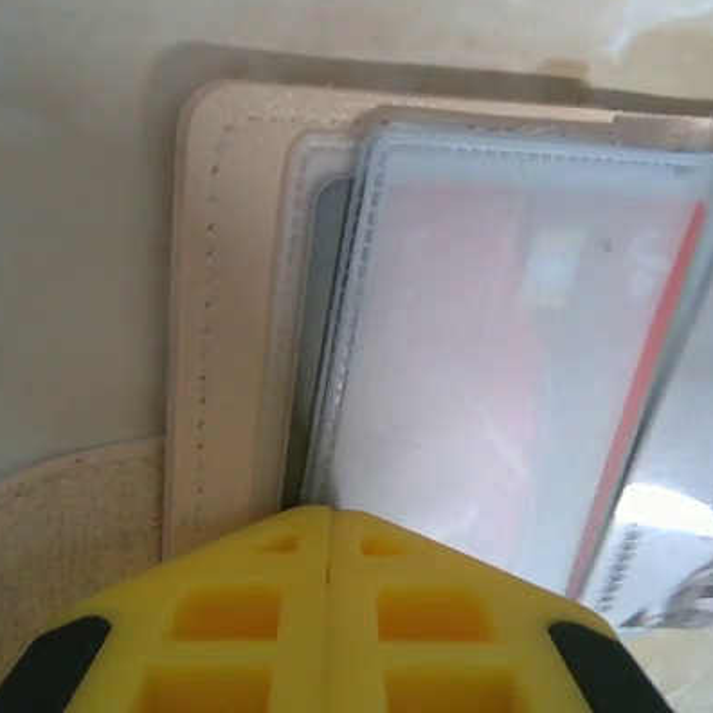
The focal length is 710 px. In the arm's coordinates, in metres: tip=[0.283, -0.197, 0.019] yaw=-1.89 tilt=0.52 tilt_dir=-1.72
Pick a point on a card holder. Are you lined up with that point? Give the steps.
Card holder: at (224, 297)
Where the gripper would land: (303, 513)
Error right in the image ≈ -0.011 m
Error up in the image ≈ 0.035 m
Image right, in the arm's axes = (cos(yaw), sin(yaw)) = (cos(-1.89), sin(-1.89)) = (-0.314, -0.949)
Image up, in the arm's axes = (-sin(yaw), cos(yaw)) = (0.949, -0.314)
Move = error right * image right + error up * image up = -0.011 * (-0.314, -0.949) + 0.035 * (0.949, -0.314) = (0.037, -0.001) m
Goal = tip + move = (0.283, -0.197) + (0.037, -0.001) = (0.320, -0.198) m
Distance to move = sqrt(0.037^2 + (-0.001)^2) = 0.037 m
Lined up (within 0.02 m)? 0.037 >= 0.02, so no
